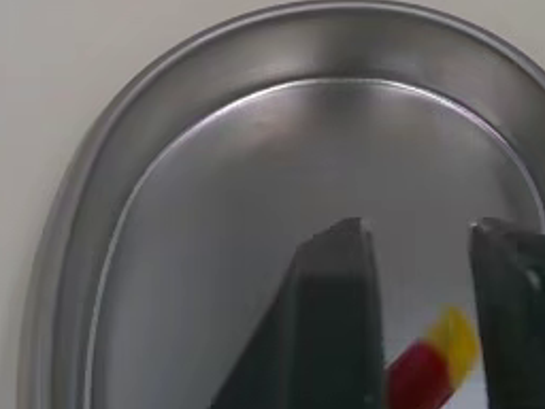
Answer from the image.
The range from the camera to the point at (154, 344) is 0.17 m.
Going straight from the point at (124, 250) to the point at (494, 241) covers 0.12 m.
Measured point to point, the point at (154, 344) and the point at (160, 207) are 0.03 m apart.
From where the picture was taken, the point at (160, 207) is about 0.19 m away.
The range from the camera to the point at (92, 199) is 0.19 m.
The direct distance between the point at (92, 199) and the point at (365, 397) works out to 0.13 m.
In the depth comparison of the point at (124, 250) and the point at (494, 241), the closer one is the point at (494, 241).
